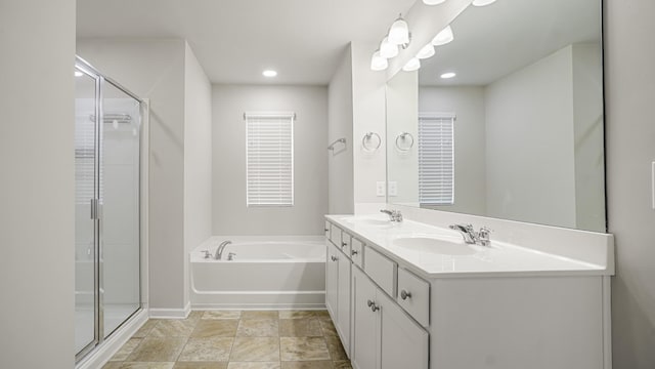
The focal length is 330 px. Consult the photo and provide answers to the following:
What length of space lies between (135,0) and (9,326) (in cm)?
223

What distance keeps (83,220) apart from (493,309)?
2.40m

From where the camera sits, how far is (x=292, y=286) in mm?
3139

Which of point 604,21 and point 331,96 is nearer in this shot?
point 604,21

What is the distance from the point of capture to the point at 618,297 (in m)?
0.98

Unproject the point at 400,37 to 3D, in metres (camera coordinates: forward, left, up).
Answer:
(2.15, -0.47, 0.95)

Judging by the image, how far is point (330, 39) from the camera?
9.78 ft

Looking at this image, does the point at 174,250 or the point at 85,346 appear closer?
the point at 85,346

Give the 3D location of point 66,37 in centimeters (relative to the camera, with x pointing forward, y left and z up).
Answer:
(129, 101, 57)

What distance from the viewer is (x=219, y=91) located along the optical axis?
13.8 feet

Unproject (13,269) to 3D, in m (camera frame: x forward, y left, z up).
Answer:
(1.08, 1.01, -0.27)

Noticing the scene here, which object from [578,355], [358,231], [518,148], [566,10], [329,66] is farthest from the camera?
[329,66]

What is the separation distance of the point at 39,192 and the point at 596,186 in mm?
1874

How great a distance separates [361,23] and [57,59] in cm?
210

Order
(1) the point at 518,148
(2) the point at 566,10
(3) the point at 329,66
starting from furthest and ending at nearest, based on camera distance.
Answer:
(3) the point at 329,66, (1) the point at 518,148, (2) the point at 566,10

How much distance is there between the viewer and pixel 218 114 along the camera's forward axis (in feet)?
13.8

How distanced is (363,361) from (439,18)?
2.01 m

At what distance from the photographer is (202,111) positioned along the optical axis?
369 cm

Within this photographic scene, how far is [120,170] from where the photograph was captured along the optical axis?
2.62 meters

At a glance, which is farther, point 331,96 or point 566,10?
point 331,96

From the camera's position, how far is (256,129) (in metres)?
4.27

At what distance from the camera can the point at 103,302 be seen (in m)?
2.34

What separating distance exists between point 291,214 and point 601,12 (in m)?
3.61
